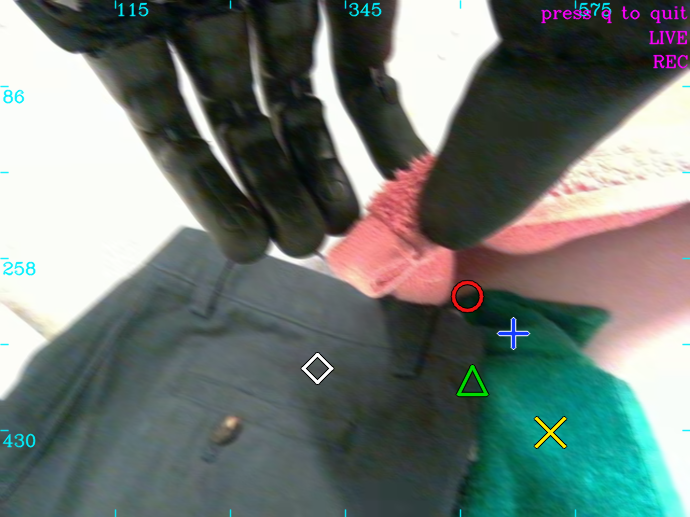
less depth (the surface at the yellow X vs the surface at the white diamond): the surface at the yellow X
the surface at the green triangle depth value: 222 mm
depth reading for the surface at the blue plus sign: 263 mm
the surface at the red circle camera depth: 340 mm
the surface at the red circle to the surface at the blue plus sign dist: 79 mm
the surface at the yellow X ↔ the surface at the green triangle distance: 42 mm
